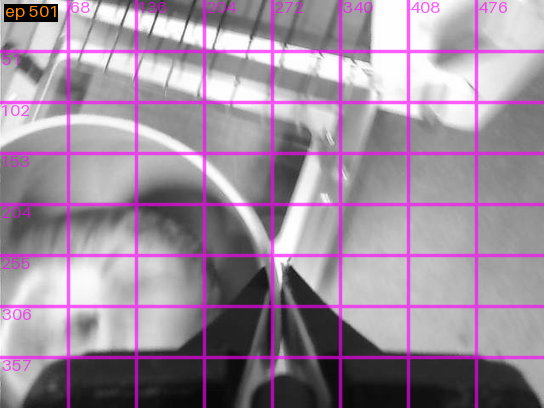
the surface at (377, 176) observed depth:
0.287 m.
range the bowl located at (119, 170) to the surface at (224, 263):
0.054 m.
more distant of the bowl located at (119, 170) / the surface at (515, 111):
The surface at (515, 111).
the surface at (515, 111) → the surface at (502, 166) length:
0.040 m.
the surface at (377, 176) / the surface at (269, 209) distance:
0.087 m.
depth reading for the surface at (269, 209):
0.300 m.
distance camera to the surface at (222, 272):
0.150 m.
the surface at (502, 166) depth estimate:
0.270 m.
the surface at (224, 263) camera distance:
0.150 m.
